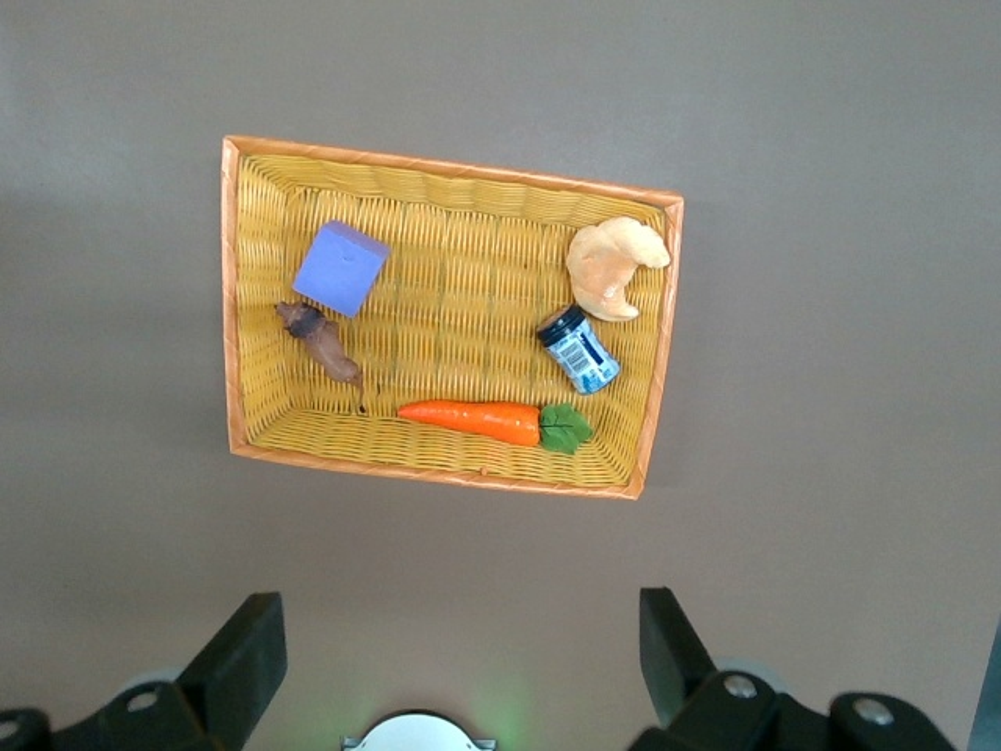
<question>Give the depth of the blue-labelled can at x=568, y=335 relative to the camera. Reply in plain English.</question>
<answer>Estimated at 56.0 cm.</answer>
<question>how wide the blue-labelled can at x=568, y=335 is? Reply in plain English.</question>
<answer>Around 4.2 cm, I'd say.</answer>
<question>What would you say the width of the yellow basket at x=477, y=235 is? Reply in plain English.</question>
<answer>Around 39.6 cm across.</answer>
